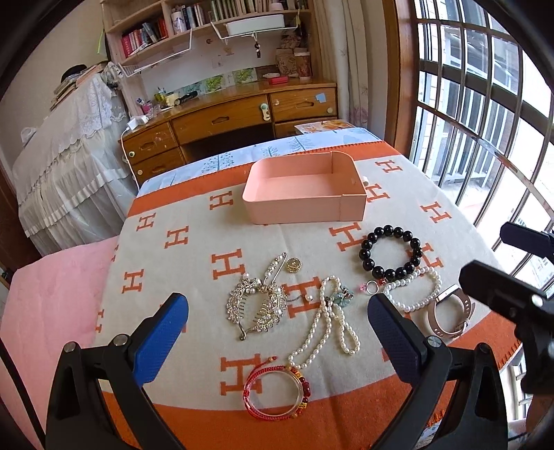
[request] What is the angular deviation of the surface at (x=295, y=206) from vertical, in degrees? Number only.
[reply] 0
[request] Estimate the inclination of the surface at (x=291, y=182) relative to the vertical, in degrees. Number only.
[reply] 88
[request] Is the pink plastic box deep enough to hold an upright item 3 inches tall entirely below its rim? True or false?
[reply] false
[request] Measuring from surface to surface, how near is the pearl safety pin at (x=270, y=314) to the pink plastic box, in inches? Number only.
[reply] 3
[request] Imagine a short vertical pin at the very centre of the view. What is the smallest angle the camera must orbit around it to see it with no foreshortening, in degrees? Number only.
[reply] 45
